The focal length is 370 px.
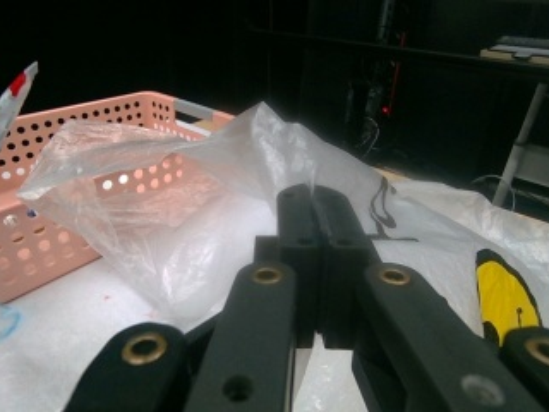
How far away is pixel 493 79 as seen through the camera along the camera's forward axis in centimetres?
147.6

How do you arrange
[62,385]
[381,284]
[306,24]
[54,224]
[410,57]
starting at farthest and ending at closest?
[306,24] > [410,57] > [54,224] > [62,385] > [381,284]

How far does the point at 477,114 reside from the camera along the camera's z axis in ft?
5.131

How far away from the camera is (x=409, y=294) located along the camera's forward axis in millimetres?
66

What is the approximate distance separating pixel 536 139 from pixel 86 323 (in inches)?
65.11

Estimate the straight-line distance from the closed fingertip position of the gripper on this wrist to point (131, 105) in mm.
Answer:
482

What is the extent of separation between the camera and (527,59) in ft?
3.163

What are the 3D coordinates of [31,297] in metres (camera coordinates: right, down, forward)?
(-0.192, 0.073, 0.296)

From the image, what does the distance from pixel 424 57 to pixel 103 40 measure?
0.880m

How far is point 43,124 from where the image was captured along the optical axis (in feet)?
1.454

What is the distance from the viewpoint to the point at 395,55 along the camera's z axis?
102.4cm

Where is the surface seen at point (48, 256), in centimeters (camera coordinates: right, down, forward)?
(-18.2, 4.1, 30.2)

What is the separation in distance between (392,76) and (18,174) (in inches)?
71.69

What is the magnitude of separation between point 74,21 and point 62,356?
0.995 m

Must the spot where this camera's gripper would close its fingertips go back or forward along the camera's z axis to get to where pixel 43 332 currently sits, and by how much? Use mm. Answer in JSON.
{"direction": "forward", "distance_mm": 156}

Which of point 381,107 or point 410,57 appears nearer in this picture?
point 410,57

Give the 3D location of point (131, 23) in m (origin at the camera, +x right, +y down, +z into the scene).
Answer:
(-0.418, -0.535, 1.091)

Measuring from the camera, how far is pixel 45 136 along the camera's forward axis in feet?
1.470

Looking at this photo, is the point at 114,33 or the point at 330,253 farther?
the point at 114,33

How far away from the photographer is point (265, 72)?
1.464 metres

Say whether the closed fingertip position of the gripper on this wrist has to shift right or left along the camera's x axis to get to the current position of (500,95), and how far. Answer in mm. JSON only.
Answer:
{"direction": "right", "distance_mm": 889}

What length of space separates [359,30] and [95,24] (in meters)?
1.079

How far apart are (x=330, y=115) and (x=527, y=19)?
33.35 inches

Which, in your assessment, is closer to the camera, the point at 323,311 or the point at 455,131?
the point at 323,311

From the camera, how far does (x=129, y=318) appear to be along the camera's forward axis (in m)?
0.279

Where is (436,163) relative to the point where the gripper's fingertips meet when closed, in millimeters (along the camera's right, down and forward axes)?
(782, -212, 1694)

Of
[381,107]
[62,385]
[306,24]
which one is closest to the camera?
[62,385]
